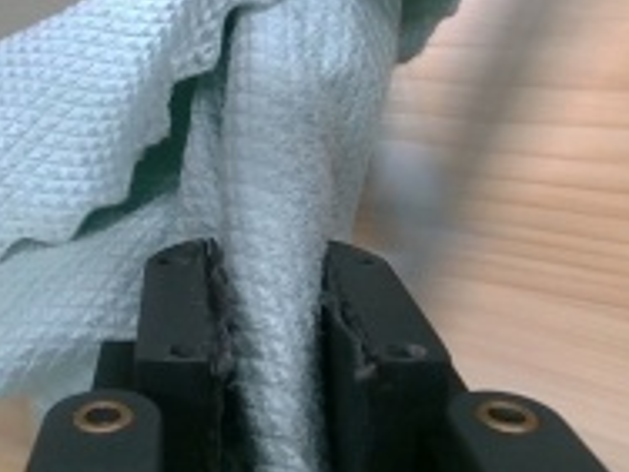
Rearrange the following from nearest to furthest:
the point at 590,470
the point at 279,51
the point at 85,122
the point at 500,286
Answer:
the point at 590,470
the point at 279,51
the point at 85,122
the point at 500,286

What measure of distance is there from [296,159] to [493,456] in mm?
42

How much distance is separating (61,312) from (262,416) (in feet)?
0.11

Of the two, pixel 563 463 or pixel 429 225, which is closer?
pixel 563 463

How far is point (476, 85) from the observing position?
0.17m

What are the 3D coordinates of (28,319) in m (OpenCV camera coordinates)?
(-0.041, 0.012, 0.099)

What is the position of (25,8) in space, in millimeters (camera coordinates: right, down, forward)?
(-72, -57, 174)

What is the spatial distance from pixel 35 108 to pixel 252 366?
6.6 cm

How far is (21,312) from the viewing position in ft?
0.33

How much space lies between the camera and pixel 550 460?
0.07 metres

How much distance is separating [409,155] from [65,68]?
7.5cm

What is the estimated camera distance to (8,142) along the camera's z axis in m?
0.12

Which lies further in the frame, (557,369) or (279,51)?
(557,369)

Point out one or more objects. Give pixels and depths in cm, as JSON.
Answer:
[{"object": "cloth", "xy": [165, 115], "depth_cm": 11.0}]

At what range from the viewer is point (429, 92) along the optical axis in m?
0.17

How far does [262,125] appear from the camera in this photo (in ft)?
0.30

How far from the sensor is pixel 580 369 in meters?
0.14

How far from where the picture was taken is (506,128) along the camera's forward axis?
16.8 centimetres
